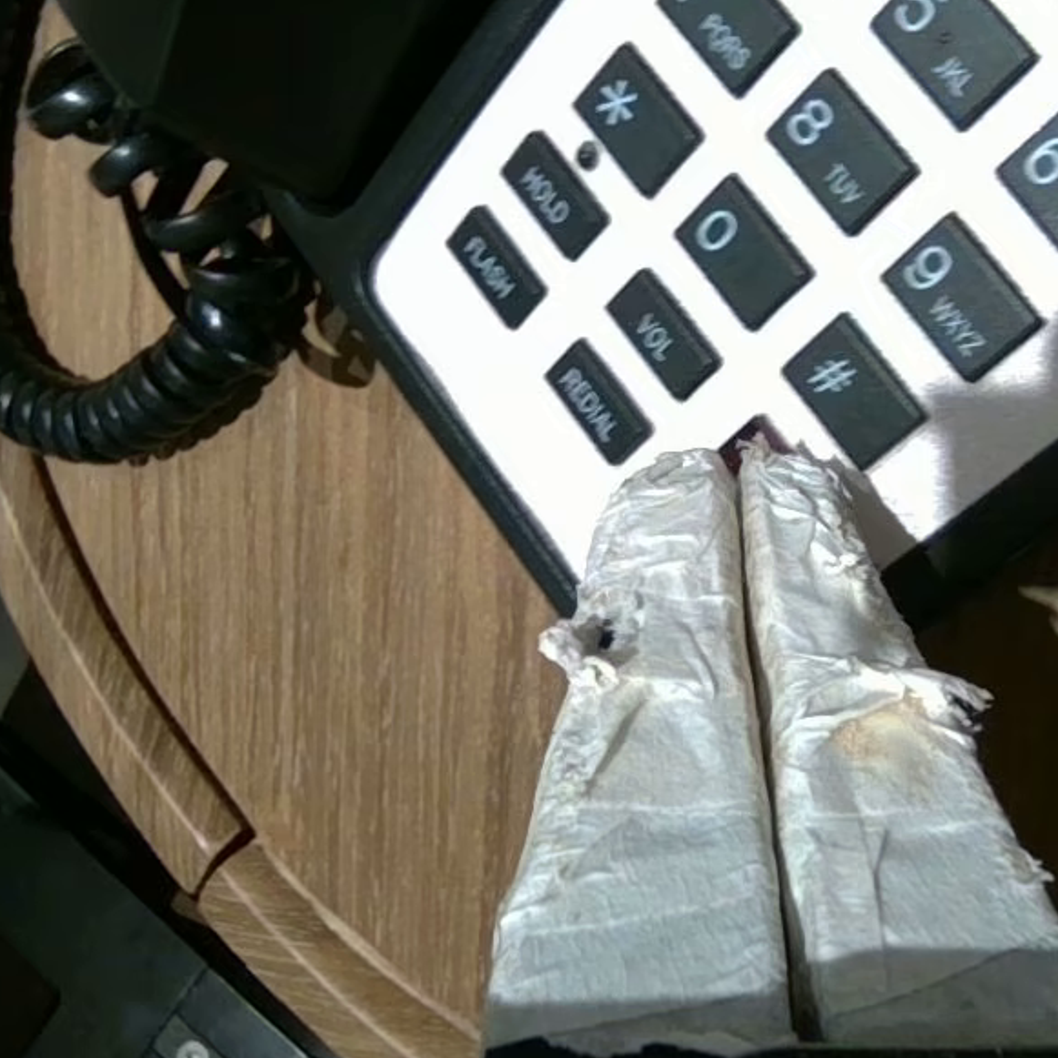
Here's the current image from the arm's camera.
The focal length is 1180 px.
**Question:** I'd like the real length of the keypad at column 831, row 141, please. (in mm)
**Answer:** I'd guess 15 mm.

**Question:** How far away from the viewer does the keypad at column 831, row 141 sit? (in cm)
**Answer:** Estimated at 12.4 cm.

